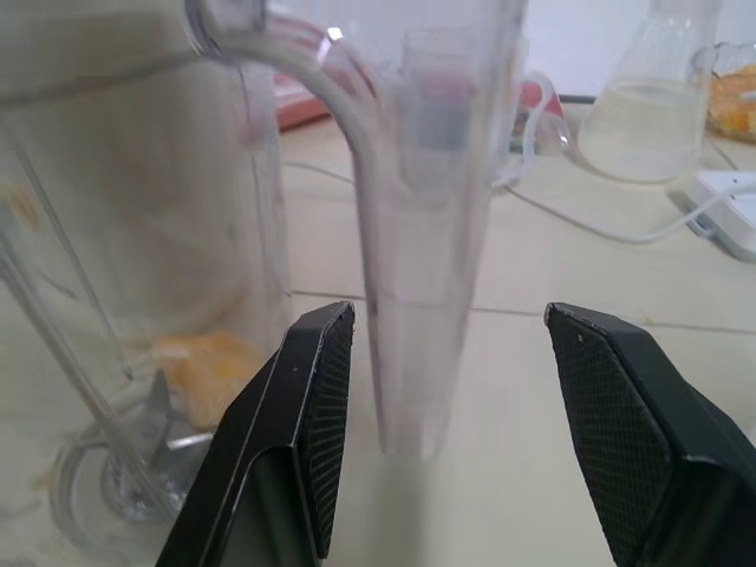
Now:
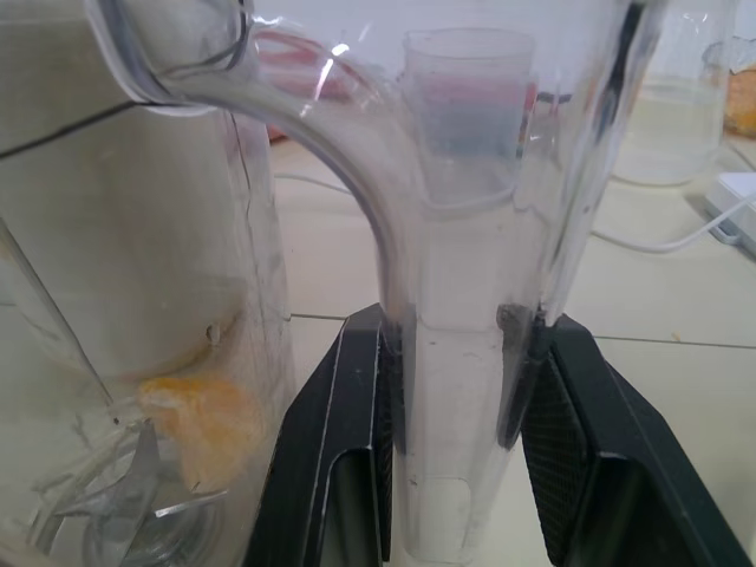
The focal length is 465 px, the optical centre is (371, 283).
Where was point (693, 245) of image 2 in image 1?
[671, 237]
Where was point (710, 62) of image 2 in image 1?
[697, 65]
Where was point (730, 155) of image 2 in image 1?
[713, 155]
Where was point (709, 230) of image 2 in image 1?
[686, 223]
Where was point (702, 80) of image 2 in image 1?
[689, 83]
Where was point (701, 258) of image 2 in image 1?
[677, 249]
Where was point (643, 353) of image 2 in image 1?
hidden
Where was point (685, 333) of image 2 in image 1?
[657, 316]
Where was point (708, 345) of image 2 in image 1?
[677, 327]
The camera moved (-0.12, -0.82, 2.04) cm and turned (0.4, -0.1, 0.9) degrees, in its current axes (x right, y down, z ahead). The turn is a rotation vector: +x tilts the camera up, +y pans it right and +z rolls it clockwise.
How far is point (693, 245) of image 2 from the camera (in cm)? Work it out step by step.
In image 1: (671, 237)
Lens distortion: small
Corrected for the turn = (671, 237) rotated by (-0.4, 0.1, -0.9) degrees = (671, 236)
Shift in x = 671 − 693 = -22 px
Pixels from centre = 671 − 371 = 300 px
Depth = (focal length × move right − pixels from centre × move ahead) ÷ shift = (465 × (-0.12) − 300 × 2.04) ÷ (-22) = (-55.8 − 612) ÷ (-22) = -667.8 ÷ (-22) = 30.4 cm
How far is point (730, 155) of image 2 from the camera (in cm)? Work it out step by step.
In image 1: (713, 155)
Lens distortion: too large to triangulate
Depth by eye ≈ 39.1 cm
